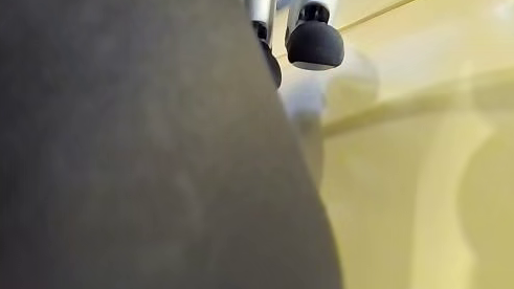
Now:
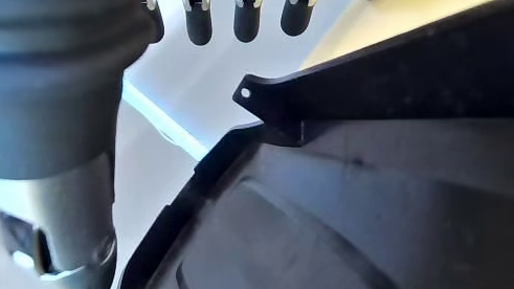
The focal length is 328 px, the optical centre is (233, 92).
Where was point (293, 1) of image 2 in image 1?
on the gripper
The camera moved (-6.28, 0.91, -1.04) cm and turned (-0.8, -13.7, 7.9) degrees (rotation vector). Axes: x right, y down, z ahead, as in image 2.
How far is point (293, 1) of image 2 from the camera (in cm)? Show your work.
Match in image 1: it moves with the camera, so can't triangulate
Depth ≈ 15.9 cm
